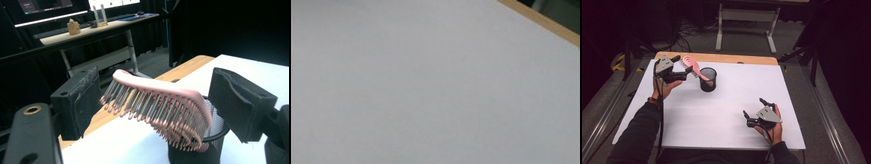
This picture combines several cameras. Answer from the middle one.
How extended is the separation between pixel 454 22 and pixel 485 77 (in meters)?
0.083

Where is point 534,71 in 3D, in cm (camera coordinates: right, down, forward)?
(8.8, -1.0, 33.3)

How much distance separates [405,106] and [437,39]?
0.330 ft

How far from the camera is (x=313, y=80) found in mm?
218

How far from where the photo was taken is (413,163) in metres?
0.198

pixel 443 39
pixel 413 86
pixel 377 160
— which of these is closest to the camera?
pixel 377 160

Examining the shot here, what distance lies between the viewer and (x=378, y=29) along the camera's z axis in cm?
29.2

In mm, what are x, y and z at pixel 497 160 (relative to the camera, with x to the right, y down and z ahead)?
(37, 47, 225)

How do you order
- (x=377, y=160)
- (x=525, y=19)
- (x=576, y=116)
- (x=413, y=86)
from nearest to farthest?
(x=377, y=160) → (x=413, y=86) → (x=576, y=116) → (x=525, y=19)

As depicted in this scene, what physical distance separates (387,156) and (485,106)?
9.4 cm

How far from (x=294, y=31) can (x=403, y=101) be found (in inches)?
3.68

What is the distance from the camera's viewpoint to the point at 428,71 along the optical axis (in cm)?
27.2

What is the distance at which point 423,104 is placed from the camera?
0.239 metres

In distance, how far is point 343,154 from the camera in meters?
0.185

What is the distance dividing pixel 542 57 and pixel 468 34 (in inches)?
3.01

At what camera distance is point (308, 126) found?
0.190 m

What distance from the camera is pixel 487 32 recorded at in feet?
1.185

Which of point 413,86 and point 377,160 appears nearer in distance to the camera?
point 377,160

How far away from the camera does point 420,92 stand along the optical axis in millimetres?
248

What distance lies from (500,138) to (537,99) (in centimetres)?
7.0

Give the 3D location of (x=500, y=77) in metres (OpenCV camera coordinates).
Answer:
(0.053, -0.004, 0.301)
